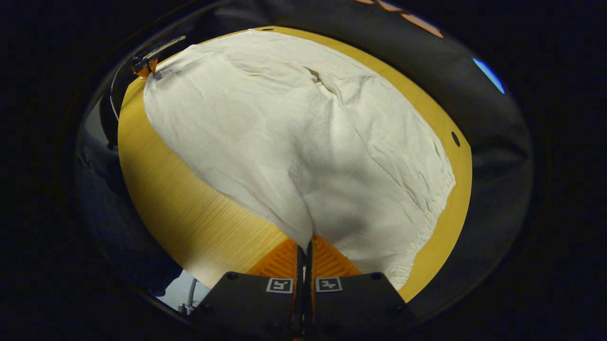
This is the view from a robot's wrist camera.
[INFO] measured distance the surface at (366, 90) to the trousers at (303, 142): 0.21 metres.
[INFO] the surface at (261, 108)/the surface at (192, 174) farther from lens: The surface at (261, 108).
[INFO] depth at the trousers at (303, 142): 0.17 metres.
